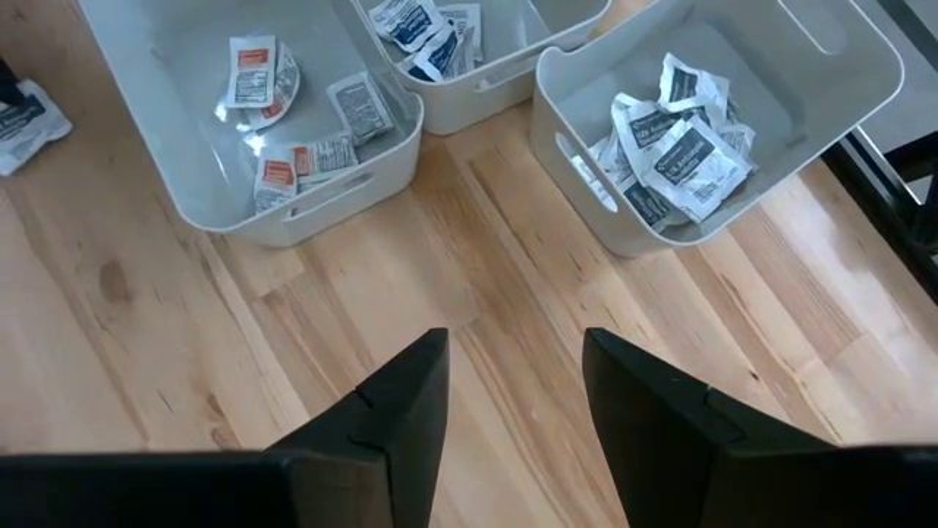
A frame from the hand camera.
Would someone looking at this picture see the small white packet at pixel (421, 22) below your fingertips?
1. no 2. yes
1
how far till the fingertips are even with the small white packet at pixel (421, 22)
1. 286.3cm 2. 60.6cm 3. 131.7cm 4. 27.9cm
4
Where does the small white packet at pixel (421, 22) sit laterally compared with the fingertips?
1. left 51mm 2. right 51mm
1
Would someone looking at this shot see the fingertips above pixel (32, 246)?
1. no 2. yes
1
